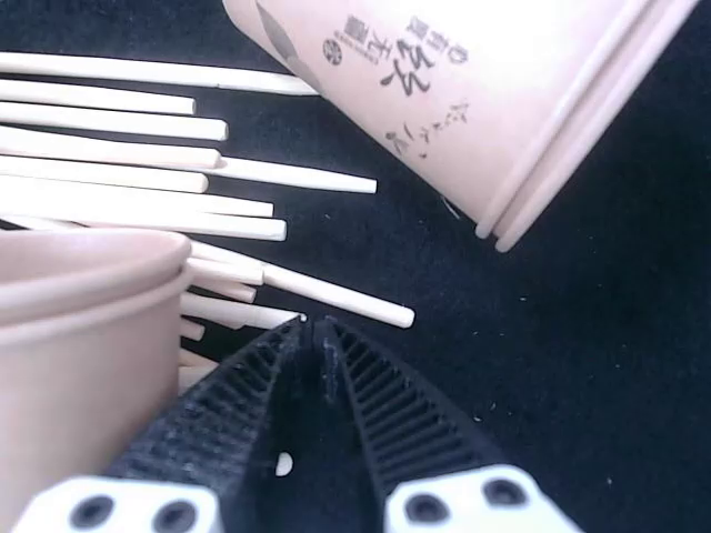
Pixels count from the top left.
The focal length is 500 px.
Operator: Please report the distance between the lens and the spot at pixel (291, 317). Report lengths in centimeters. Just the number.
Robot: 14.0
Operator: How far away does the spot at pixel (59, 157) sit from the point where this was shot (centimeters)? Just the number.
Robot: 14.7
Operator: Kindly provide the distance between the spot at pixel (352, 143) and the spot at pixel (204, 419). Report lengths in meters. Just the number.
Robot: 0.087
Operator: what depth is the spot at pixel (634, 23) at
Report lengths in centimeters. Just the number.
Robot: 8.7
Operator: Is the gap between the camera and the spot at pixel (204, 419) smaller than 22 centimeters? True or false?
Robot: True
